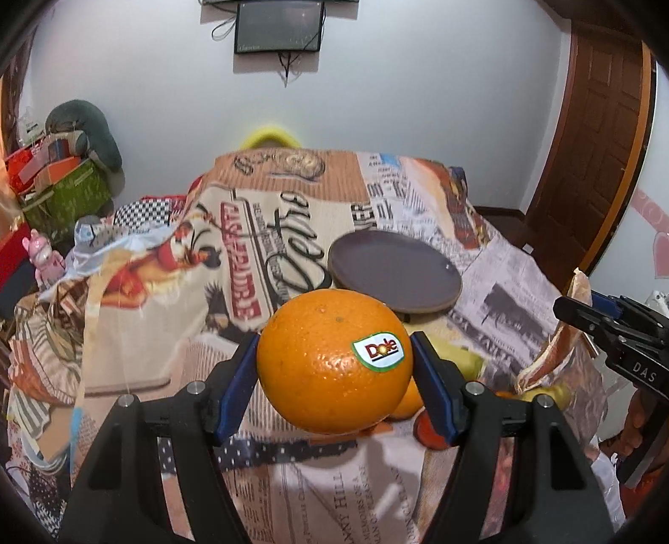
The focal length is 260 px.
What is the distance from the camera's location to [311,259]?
37.6cm

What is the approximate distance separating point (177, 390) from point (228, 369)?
189 mm

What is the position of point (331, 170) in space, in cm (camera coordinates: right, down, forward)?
(-0.8, -24.0, 58.5)

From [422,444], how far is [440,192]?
51.4 cm

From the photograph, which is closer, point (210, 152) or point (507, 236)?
point (210, 152)

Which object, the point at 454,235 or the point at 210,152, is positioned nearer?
the point at 454,235

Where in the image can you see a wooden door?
(599, 143)

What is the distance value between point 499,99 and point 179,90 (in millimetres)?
1888

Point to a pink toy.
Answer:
(46, 258)

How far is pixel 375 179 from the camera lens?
571mm

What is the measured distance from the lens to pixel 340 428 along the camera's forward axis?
82 millimetres

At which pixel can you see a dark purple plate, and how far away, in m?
[395,273], 0.364 m

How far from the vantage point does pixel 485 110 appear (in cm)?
123.0

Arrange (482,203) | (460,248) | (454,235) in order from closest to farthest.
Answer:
(460,248) → (454,235) → (482,203)

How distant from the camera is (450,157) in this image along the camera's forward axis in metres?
1.443

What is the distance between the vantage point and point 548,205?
154.0 cm

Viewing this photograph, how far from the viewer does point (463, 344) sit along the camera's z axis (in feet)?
0.912

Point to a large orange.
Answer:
[332,360]

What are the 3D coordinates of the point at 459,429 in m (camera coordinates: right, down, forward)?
(0.035, 0.044, 0.057)

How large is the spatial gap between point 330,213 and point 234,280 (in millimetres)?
234

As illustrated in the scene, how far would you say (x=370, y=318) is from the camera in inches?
3.78
